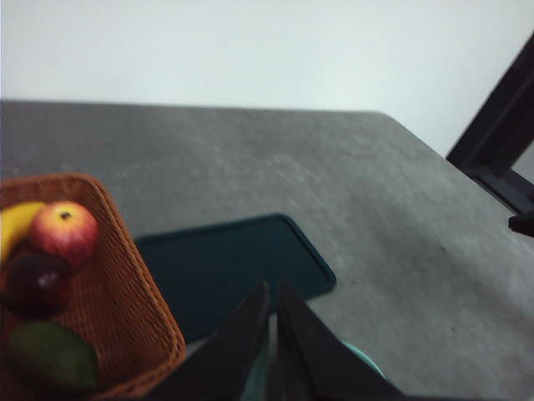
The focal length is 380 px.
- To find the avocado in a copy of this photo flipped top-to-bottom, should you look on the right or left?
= left
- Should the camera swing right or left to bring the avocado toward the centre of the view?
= left
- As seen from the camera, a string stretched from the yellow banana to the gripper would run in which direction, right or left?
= right
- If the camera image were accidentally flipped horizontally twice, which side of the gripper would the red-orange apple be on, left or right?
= left
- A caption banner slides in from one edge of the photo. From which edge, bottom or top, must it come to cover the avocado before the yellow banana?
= bottom
